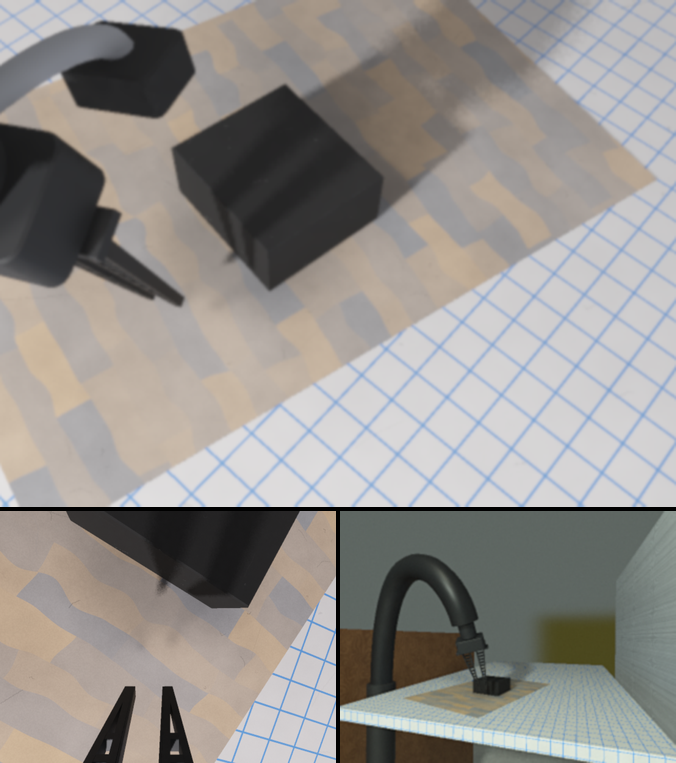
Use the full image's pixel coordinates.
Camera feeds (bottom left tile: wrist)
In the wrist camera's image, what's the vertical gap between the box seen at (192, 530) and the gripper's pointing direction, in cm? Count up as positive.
7.2
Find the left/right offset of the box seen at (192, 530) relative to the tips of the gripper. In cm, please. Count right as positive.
2.0
